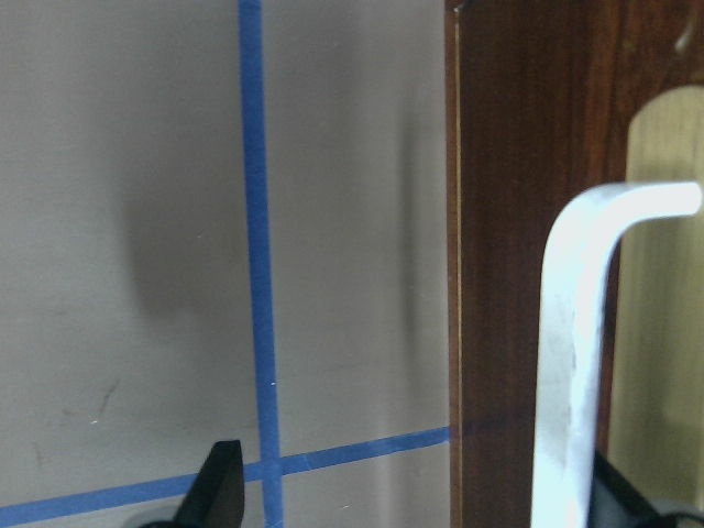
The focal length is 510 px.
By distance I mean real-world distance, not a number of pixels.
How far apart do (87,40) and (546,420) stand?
21.7 cm

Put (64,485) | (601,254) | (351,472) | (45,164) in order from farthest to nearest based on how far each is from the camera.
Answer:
(351,472)
(64,485)
(45,164)
(601,254)

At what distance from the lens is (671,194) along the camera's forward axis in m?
0.126

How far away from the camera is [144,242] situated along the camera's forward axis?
225mm

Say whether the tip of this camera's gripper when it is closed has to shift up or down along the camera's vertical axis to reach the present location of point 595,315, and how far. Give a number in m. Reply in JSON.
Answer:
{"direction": "up", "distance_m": 0.046}

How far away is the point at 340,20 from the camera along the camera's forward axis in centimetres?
23.8

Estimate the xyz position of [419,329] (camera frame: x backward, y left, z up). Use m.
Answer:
(-0.279, -0.035, -0.035)

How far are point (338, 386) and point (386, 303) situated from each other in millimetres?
51

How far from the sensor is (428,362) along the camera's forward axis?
11.19 inches

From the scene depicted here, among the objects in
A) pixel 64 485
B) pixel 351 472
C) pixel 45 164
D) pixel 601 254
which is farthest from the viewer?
pixel 351 472

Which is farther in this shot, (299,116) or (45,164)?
(299,116)

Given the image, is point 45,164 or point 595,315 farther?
point 45,164

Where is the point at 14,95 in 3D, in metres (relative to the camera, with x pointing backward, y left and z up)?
(-0.200, 0.134, 0.067)

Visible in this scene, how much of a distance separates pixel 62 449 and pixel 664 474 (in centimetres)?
23.4

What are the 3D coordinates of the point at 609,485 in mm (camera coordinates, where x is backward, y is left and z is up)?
(-116, -58, -50)

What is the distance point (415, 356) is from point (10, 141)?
8.37 inches

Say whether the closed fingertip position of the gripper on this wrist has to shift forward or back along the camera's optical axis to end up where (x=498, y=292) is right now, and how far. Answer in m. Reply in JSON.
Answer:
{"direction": "forward", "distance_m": 0.075}

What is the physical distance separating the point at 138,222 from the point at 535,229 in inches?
6.64

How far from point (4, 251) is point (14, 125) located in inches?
1.99

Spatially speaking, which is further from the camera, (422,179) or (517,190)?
(422,179)

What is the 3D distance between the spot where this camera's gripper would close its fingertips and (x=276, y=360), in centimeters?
10.7

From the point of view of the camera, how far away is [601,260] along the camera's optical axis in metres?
0.119

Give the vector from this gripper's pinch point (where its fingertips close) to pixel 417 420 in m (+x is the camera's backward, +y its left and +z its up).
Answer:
(-0.128, -0.023, -0.030)

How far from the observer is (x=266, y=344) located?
9.88 inches

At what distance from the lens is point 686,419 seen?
13.5 cm

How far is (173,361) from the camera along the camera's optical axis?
9.33 inches

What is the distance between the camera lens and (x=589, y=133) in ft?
0.585
